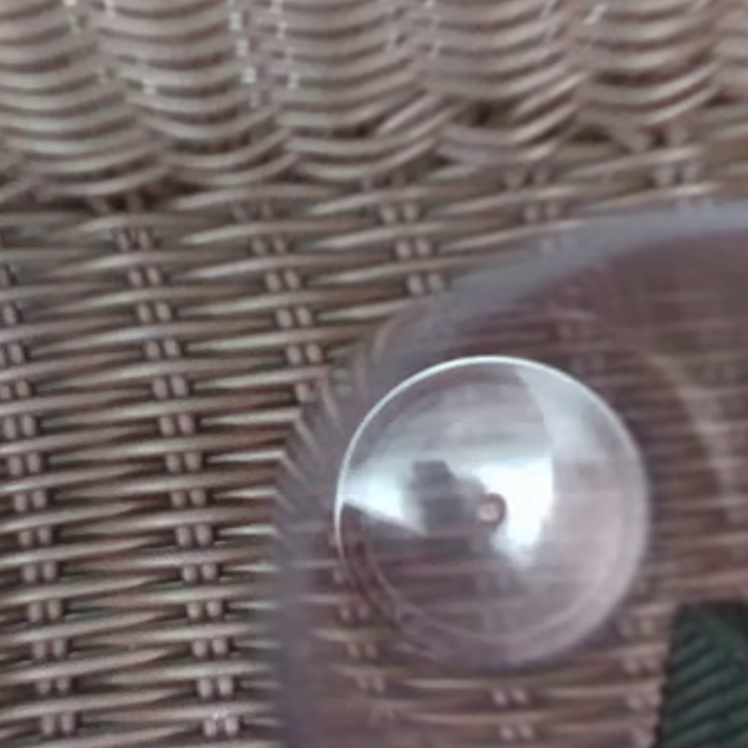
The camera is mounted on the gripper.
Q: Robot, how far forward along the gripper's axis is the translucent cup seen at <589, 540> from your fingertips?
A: 0.080 m
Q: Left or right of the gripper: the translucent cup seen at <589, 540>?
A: right
